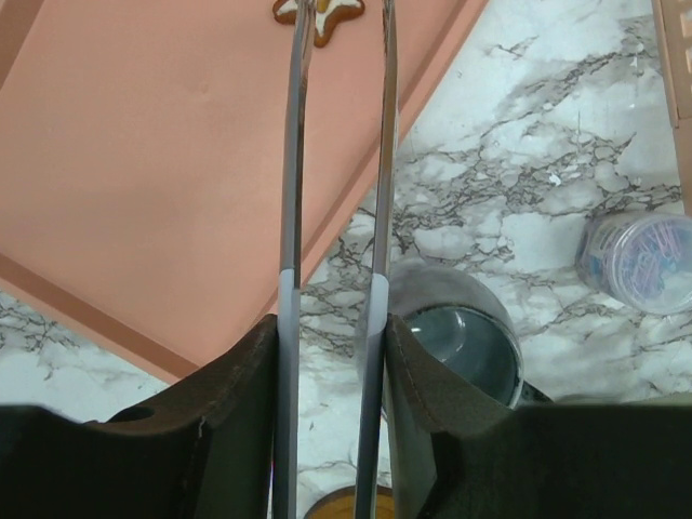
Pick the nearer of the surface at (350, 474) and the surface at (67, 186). surface at (67, 186)
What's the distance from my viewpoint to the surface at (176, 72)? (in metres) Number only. 0.287
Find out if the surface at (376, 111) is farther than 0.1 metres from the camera yep
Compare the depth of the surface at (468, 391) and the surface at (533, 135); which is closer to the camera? surface at (468, 391)
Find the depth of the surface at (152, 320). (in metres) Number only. 0.316
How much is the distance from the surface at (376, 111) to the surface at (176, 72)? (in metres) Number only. 0.124
